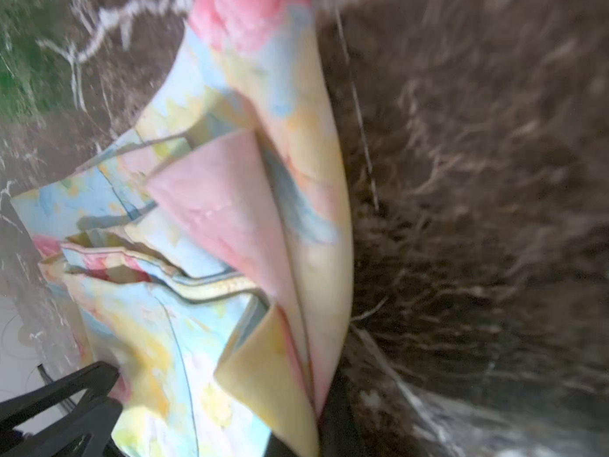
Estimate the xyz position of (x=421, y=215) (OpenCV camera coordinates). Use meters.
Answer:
(0.030, -0.003, 0.076)

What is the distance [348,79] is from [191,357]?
136 millimetres

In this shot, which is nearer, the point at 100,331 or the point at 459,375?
the point at 459,375

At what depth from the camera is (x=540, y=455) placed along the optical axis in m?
0.077

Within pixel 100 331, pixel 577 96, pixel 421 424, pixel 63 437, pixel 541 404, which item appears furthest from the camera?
pixel 100 331

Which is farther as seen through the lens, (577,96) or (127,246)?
(127,246)

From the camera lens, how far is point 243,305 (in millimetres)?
113

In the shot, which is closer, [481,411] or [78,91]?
[481,411]

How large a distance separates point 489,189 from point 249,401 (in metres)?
0.076

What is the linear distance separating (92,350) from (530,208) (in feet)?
0.790

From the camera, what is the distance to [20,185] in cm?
29.7

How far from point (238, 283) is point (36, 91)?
208 millimetres

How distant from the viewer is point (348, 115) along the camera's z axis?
0.078 m

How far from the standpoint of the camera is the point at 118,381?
18.7cm

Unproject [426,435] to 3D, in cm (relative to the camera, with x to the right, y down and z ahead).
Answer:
(4.0, 6.3, 9.8)

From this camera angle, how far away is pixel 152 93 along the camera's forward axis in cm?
12.6

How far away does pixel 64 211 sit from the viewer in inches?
8.19

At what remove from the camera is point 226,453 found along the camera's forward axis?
0.495 ft

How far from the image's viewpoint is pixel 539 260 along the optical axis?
0.064 m

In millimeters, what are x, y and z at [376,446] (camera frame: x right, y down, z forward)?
(27, 76, 114)

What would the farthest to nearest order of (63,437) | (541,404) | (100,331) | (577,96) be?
(100,331) → (63,437) → (541,404) → (577,96)

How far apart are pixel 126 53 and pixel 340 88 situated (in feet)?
0.352

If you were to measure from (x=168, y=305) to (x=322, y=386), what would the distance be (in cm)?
9.2
